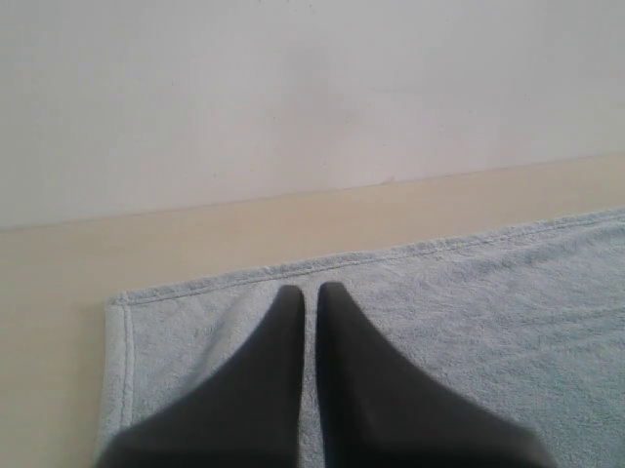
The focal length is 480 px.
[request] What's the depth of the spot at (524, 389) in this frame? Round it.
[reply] 37 centimetres
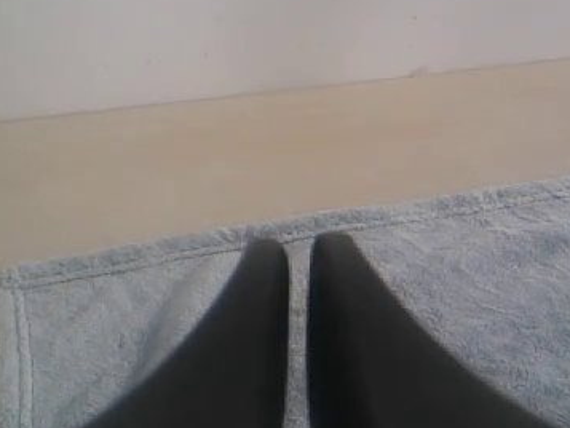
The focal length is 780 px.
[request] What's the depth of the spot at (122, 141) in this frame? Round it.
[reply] 68 centimetres
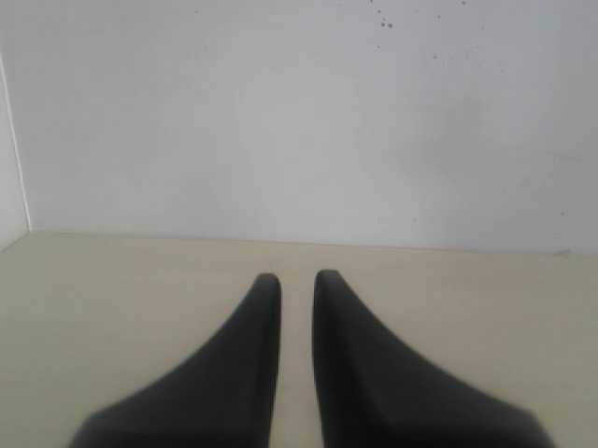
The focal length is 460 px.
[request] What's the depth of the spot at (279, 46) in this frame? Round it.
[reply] 61 centimetres
